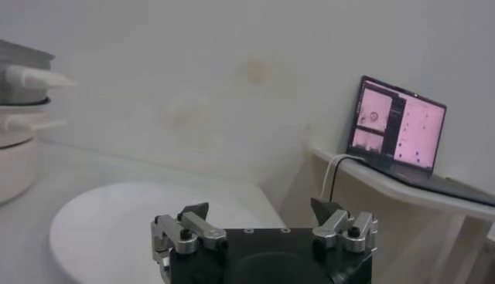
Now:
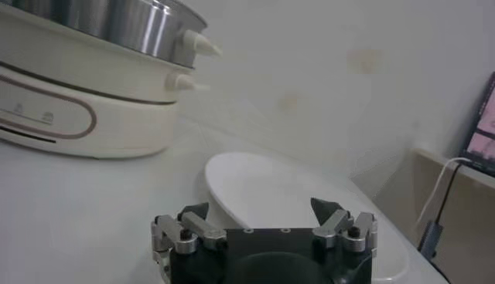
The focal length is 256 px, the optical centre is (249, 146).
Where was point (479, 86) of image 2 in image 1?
[353, 88]
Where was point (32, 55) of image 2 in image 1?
out of view
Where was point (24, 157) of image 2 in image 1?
out of view
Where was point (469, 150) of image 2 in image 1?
[353, 145]
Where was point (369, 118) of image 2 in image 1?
[266, 126]
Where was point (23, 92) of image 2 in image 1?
out of view
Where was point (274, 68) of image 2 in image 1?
[164, 87]
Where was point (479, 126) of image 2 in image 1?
[358, 123]
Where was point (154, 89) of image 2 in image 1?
out of view
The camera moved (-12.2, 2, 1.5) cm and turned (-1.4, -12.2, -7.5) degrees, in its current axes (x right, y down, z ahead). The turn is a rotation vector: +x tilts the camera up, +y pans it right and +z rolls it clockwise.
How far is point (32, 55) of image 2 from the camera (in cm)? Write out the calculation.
Same point in image 1: out of view, so can't triangulate
Estimated depth ≈ 26.6 cm
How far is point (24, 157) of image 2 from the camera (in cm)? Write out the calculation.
Same point in image 1: out of view, so can't triangulate
Estimated depth ≈ 28.7 cm
